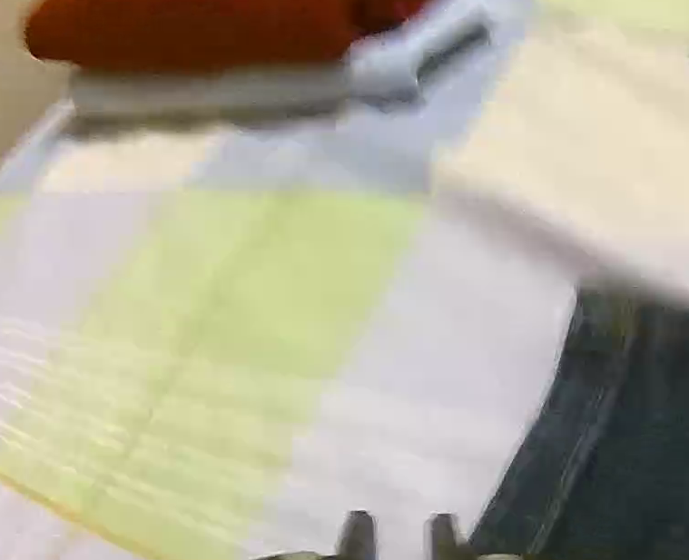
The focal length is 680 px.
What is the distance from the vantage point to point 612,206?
0.233m

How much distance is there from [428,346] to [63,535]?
153 mm

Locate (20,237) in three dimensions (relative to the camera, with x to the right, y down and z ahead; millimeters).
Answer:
(-195, -31, 376)

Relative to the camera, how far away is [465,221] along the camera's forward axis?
0.252m

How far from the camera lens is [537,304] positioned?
216 mm

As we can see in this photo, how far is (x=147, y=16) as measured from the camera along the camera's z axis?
0.354 metres

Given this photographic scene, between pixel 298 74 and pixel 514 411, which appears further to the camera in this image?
pixel 298 74

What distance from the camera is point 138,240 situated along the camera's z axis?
321mm

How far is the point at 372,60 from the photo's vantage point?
327mm

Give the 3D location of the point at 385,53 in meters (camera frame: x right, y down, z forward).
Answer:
(0.018, -0.114, 0.326)

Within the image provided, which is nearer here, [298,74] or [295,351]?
[295,351]

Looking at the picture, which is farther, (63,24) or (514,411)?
(63,24)

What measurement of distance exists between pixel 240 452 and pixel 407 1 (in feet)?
0.821

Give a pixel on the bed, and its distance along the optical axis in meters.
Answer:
[132, 291], 0.297 meters

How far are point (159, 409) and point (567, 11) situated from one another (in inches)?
11.33

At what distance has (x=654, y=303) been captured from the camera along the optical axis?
204mm

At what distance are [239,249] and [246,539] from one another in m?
0.129

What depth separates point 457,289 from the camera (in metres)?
0.232
